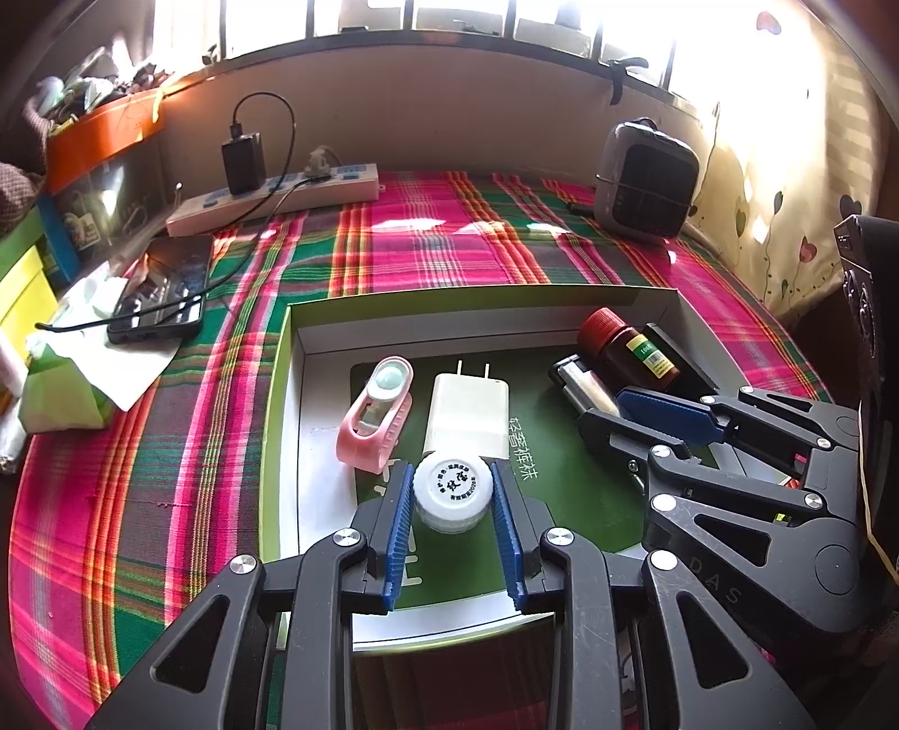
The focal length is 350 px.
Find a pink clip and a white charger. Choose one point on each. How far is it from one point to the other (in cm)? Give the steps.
Pink clip: pixel (372, 421), depth ≈ 13.1 cm
White charger: pixel (466, 432), depth ≈ 13.0 cm
Offset in the image plane ≈ 3.6 cm
Depth offset = 13.1 − 13.0 = 0.1 cm
Distance = √(offset in the image plane² + depth offset²) = √(3.6² + 0.1²) = 3.6 cm
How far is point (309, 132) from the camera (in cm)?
36.9
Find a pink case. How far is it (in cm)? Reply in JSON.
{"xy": [363, 452], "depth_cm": 12.4}
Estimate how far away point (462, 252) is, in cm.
25.8
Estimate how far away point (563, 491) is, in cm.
13.7
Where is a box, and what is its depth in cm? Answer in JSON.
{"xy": [454, 597], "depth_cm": 10.6}
